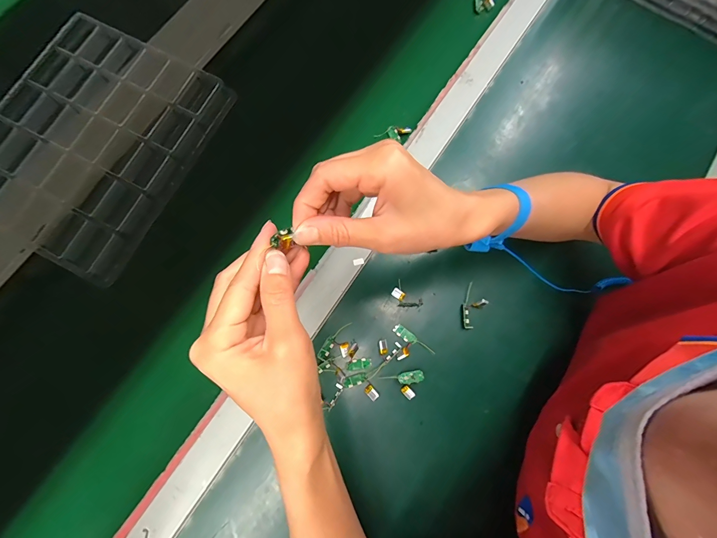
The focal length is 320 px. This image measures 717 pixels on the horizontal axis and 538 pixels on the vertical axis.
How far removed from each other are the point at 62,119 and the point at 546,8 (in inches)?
26.88

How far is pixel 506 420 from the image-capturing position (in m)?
0.35

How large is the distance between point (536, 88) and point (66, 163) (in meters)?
0.60

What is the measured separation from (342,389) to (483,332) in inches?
6.83

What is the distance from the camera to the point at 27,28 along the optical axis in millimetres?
857

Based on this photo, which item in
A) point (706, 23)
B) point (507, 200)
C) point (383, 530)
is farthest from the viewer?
point (706, 23)

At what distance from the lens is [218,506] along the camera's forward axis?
334 mm

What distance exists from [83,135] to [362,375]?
0.44 meters

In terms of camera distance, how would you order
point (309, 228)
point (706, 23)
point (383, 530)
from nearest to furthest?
point (309, 228)
point (383, 530)
point (706, 23)

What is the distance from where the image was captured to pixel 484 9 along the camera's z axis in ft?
1.58

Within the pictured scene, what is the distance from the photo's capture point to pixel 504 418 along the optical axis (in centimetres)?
35.2

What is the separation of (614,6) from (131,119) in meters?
0.69

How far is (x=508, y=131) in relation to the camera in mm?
430

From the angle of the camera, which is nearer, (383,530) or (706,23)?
(383,530)

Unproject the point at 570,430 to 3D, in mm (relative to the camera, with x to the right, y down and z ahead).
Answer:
(152, 116, 232)

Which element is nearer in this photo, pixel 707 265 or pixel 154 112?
pixel 707 265

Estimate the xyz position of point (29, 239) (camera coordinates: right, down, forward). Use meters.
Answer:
(-0.385, -0.034, 0.381)

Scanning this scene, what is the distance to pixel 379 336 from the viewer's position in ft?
1.21

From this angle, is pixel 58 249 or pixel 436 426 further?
pixel 58 249

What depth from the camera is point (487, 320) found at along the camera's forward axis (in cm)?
37.5

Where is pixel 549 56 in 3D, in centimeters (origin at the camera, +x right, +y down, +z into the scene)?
(26.3, -29.2, 44.6)

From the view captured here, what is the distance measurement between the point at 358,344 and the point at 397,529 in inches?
7.48

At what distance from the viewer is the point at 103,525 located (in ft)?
1.15
